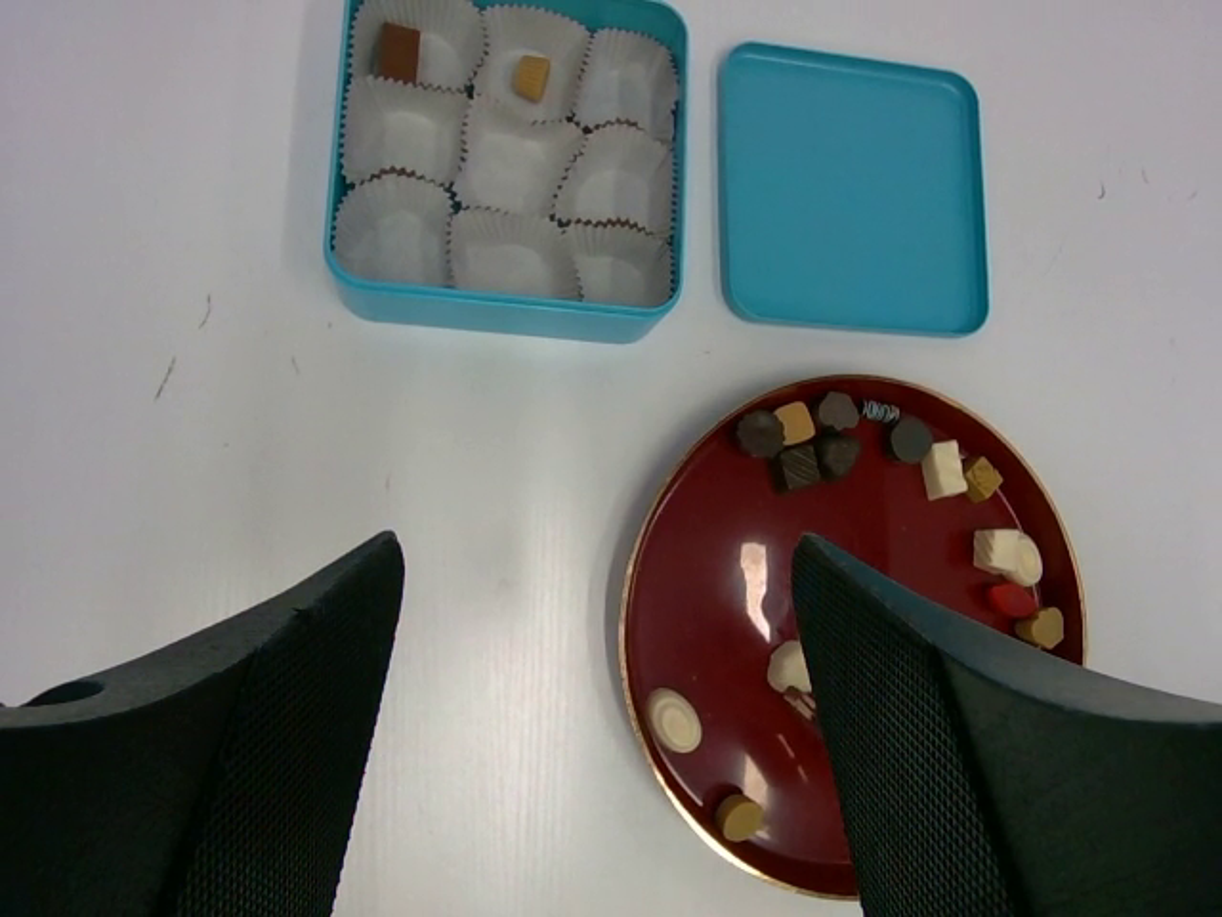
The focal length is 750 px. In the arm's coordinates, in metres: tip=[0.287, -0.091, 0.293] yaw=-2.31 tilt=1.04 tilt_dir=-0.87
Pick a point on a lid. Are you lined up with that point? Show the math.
Lid: pixel (850, 153)
Going straight down, the gripper lands at: (494, 568)
Error right in the image: about 0.228 m
Error up in the image: about 0.274 m
Image right, in the arm's axes = (cos(yaw), sin(yaw)) = (cos(-2.31), sin(-2.31)) = (-0.674, -0.739)
Image up, in the arm's axes = (-sin(yaw), cos(yaw)) = (0.739, -0.674)
Move = error right * image right + error up * image up = 0.228 * (-0.674, -0.739) + 0.274 * (0.739, -0.674) = (0.049, -0.353) m
Target = tip + move = (0.287, -0.091) + (0.049, -0.353) = (0.336, -0.444) m
Distance to move = sqrt(0.049^2 + (-0.353)^2) = 0.356 m
Lined up (within 0.02 m)? 0.356 >= 0.02, so no
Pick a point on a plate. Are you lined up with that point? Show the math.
Plate: pixel (707, 612)
Going straight down, the gripper lands at: (494, 568)
Error right in the image: about 0.123 m
Error up in the image: about -0.025 m
Image right, in the arm's axes = (cos(yaw), sin(yaw)) = (cos(-2.31), sin(-2.31)) = (-0.674, -0.739)
Image up, in the arm's axes = (-sin(yaw), cos(yaw)) = (0.739, -0.674)
Move = error right * image right + error up * image up = 0.123 * (-0.674, -0.739) + (-0.025) * (0.739, -0.674) = (-0.101, -0.074) m
Target = tip + move = (0.287, -0.091) + (-0.101, -0.074) = (0.186, -0.165) m
Distance to move = sqrt((-0.101)^2 + (-0.074)^2) = 0.125 m
Lined up (within 0.02 m)? 0.125 >= 0.02, so no
